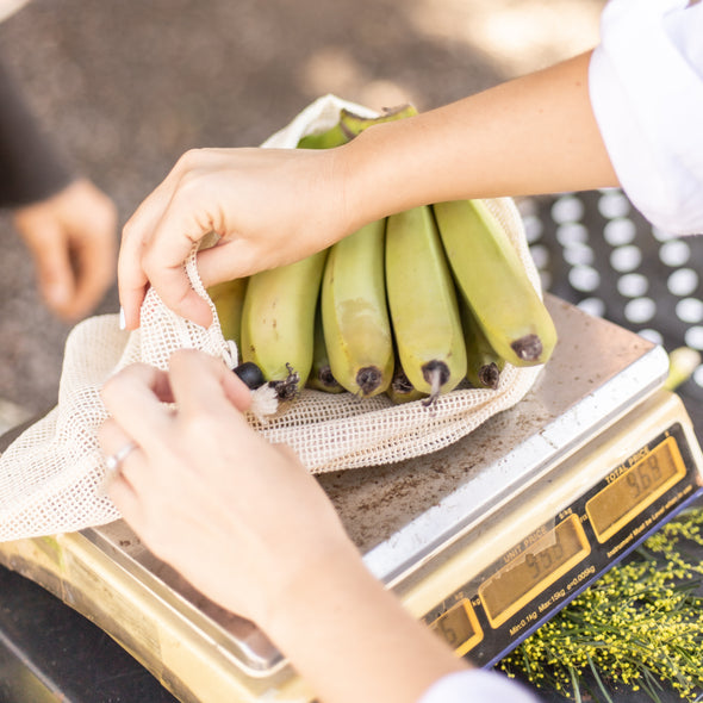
Measure the green banana at (424, 304) to pixel (495, 367), straight line. (Unit: mm) -> 50 mm.
how far away is the scale display at (534, 570) from the camera in this shot
(Unit: mm) -> 590 mm.
Estimate the camera's range to the green banana at (424, 304). (Unit: mm) -> 605 mm.
For this image, determine the depth of the bunch of banana at (393, 303). (Unit: mm) -> 615 mm.
Estimate depth: pixel (495, 367). (Unit: mm) -> 616 mm.
